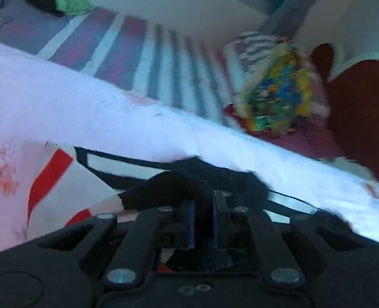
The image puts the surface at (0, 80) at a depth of 0.3 metres.
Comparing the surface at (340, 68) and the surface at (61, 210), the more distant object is the surface at (340, 68).
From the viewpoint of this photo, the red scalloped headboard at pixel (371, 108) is 1.3 metres away.
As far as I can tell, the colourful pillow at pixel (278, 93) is 1.3 metres from the camera.
